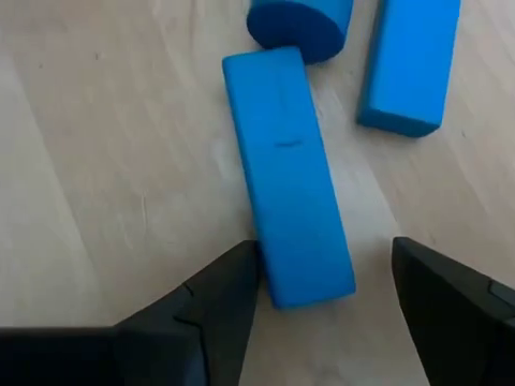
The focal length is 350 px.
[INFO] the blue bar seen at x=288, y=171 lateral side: Left
